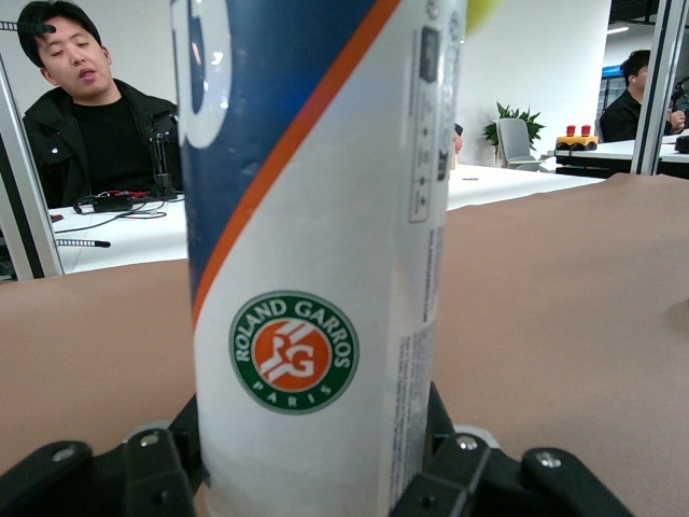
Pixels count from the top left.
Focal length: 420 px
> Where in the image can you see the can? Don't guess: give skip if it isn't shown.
(323, 217)
